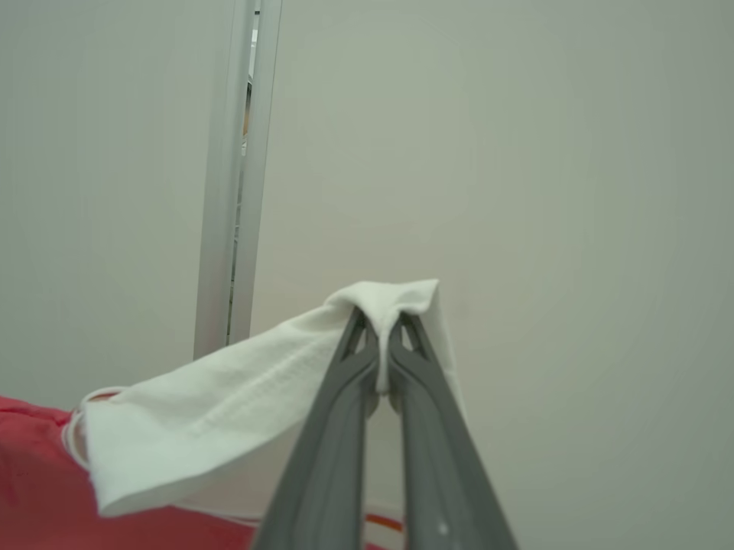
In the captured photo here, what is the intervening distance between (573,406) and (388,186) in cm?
34.2

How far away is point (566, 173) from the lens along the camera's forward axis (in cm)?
42.0

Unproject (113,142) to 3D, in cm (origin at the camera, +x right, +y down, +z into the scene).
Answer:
(-34.0, -17.8, 50.0)

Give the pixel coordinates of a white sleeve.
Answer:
[225,406]

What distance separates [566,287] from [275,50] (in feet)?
1.47

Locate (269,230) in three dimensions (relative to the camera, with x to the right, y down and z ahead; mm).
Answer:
(-125, -57, 484)

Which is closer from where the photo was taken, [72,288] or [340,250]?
[340,250]

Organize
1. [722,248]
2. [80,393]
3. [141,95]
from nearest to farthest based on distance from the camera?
[722,248]
[141,95]
[80,393]

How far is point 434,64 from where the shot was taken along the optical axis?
0.43m

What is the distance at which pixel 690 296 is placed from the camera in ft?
1.35

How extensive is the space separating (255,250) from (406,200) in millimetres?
203

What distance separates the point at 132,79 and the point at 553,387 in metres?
0.66

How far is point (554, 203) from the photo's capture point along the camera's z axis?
1.400 ft

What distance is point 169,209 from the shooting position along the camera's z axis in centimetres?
50.3

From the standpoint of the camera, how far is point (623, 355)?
1.407 ft

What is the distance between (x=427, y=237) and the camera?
1.488 ft

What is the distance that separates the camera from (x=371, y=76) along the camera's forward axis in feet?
1.46

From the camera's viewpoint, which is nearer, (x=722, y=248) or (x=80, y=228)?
(x=722, y=248)
